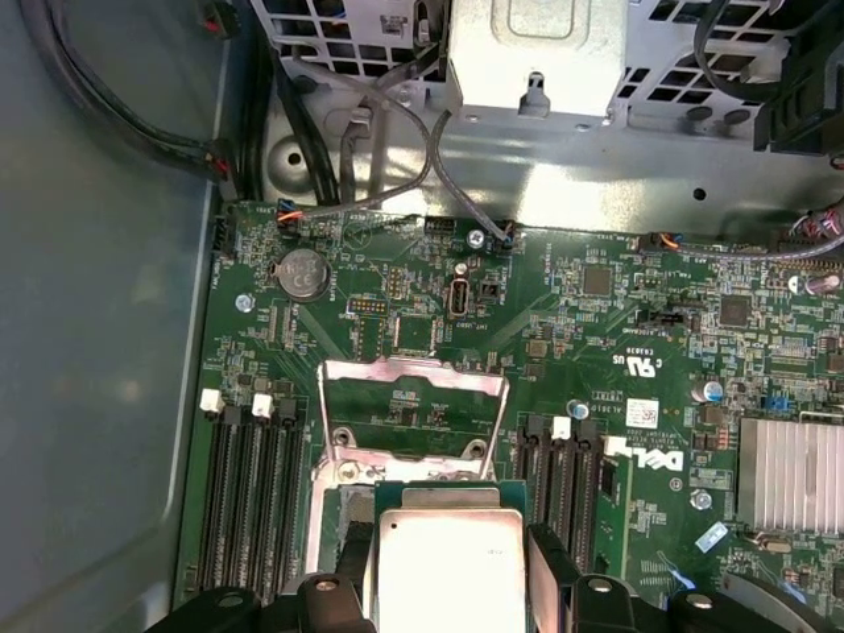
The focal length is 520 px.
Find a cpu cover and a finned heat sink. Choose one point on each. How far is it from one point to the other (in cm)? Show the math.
Cpu cover: at (412, 373), depth ≈ 21.5 cm
Finned heat sink: at (791, 476), depth ≈ 20.2 cm
Gap across the image ≈ 15.4 cm
Depth gap = 21.5 − 20.2 = 1.3 cm
Total distance = √(gap across the image² + depth gap²) = √(15.4² + 1.3²) = 15.5 cm
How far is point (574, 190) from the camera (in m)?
0.236
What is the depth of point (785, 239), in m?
0.216
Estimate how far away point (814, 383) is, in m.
0.214
